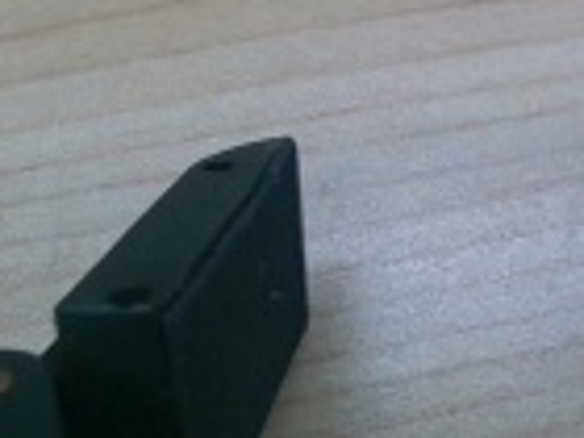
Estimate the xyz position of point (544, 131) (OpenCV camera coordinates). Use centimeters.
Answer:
(3.4, -1.2, 11.8)

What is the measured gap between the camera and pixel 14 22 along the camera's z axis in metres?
0.14

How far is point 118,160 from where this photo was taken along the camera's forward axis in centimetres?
12.9

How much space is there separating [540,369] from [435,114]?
0.124 ft

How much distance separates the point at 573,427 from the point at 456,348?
1.7 cm

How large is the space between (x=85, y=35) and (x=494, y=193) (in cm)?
6.4

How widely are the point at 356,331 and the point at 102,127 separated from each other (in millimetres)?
46

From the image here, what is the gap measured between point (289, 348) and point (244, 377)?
0.02 m

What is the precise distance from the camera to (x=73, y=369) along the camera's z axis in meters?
0.07

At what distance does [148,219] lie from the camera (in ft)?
0.27

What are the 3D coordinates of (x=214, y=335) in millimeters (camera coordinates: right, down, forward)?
(-5, 9, 75)

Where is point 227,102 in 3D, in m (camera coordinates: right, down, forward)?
(-0.008, -0.016, 0.129)

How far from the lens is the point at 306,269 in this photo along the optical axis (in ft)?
0.37

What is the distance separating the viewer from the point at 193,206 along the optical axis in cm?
8.2

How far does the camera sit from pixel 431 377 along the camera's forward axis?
0.11 m

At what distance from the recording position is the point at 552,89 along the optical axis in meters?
0.12

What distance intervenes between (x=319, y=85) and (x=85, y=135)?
32mm

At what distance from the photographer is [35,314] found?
0.398 ft
